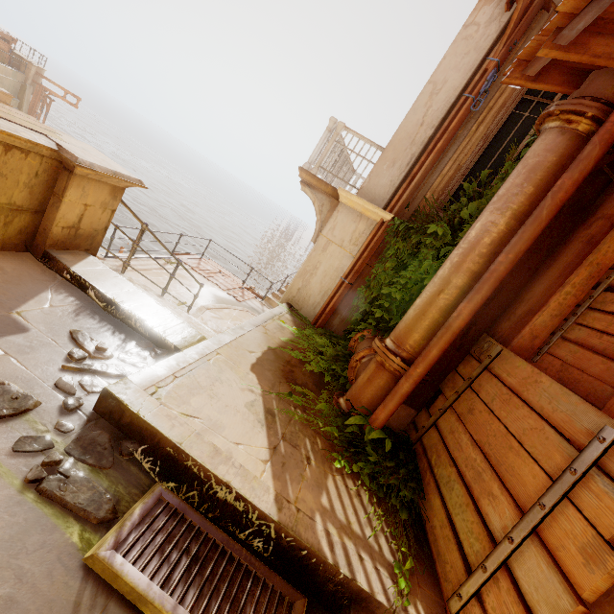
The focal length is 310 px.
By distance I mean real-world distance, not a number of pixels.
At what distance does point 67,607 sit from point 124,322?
2.23 meters

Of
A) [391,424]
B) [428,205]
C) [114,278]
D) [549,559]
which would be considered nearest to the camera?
[549,559]

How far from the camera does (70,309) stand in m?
2.79

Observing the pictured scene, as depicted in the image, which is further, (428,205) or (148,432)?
(428,205)

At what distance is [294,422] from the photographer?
9.44 feet

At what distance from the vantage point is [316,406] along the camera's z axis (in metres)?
3.34

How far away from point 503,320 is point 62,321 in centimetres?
433

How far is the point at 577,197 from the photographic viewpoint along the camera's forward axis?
3.15 m

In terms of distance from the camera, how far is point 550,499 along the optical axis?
1804mm

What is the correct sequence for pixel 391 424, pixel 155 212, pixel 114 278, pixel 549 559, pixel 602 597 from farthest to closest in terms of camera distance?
pixel 155 212, pixel 391 424, pixel 114 278, pixel 549 559, pixel 602 597

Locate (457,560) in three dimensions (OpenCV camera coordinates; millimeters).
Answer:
(1042, 1761, 2131)

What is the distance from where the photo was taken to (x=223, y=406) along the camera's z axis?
2516 mm

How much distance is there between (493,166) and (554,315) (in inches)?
141

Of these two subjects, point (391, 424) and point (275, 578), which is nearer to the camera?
point (275, 578)

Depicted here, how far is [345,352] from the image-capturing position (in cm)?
495

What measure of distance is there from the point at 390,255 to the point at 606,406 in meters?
3.72

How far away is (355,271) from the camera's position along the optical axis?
5.61 m

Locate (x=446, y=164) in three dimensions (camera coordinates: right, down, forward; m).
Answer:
(2.44, -2.49, 5.36)

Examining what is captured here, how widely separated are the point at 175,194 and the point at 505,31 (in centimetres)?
7489

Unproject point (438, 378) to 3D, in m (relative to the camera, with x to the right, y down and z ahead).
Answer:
(1.60, 0.87, 3.73)

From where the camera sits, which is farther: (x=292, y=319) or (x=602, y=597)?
(x=292, y=319)

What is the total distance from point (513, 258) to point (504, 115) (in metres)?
4.00

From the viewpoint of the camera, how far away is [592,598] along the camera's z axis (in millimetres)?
1446
